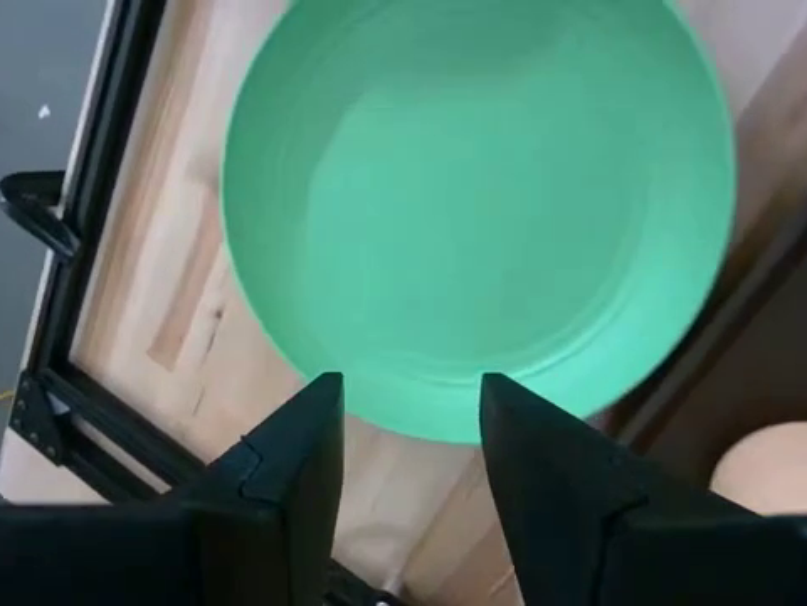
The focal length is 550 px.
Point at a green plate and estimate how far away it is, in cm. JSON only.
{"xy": [479, 179], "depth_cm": 29.2}
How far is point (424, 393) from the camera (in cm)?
31.4
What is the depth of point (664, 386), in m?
0.273
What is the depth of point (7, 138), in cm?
156.7
